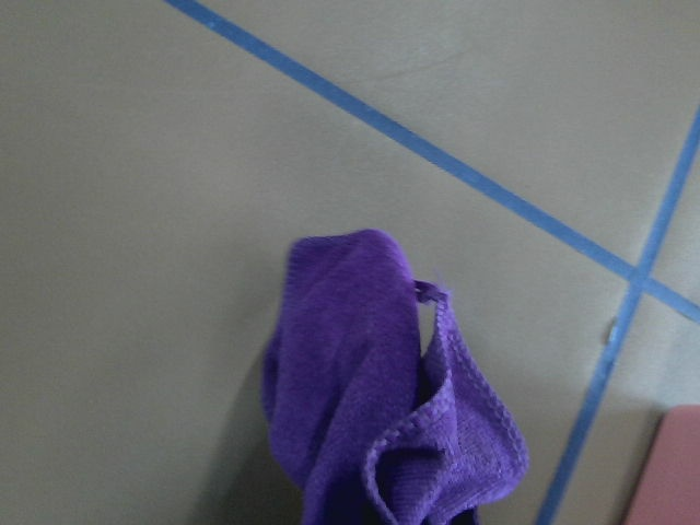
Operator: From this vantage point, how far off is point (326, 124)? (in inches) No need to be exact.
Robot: 11
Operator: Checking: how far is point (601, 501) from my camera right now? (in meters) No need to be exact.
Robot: 0.27
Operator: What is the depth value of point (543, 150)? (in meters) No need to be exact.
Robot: 0.30
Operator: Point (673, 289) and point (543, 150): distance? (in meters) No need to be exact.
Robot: 0.12
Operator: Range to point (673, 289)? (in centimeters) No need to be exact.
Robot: 30
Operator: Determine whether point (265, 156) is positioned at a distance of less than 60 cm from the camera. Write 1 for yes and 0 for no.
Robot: 1
